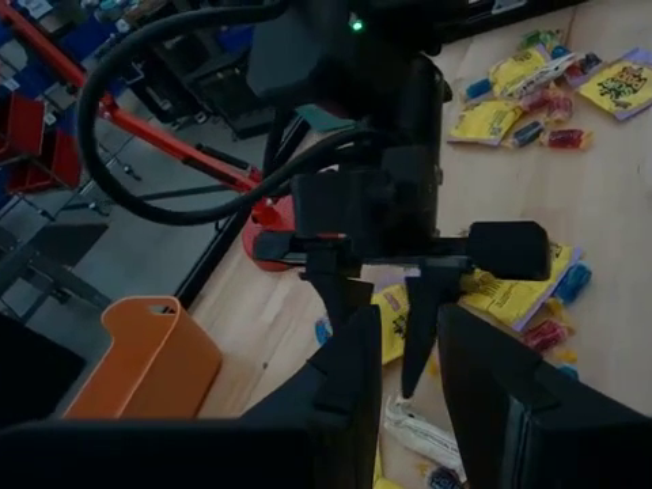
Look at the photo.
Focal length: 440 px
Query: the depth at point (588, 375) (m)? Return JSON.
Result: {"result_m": 0.26}
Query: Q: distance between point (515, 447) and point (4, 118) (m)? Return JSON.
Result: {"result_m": 3.91}
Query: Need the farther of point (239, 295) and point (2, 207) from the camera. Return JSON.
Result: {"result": "point (2, 207)"}
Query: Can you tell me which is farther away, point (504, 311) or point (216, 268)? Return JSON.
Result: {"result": "point (216, 268)"}
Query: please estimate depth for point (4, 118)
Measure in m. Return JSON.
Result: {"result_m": 3.17}
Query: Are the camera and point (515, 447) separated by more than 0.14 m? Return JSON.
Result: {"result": false}
